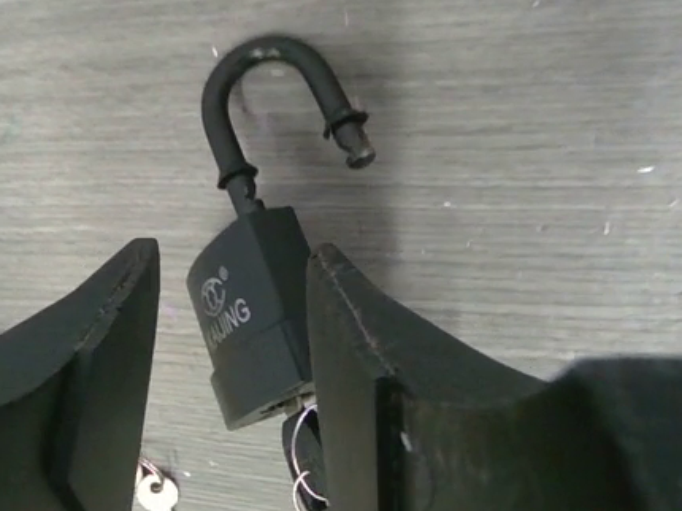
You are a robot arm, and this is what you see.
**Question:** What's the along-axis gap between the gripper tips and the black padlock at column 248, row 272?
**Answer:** about 1.5 centimeters

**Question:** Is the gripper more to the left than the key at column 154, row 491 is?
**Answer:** no

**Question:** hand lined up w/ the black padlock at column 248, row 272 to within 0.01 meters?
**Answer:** no

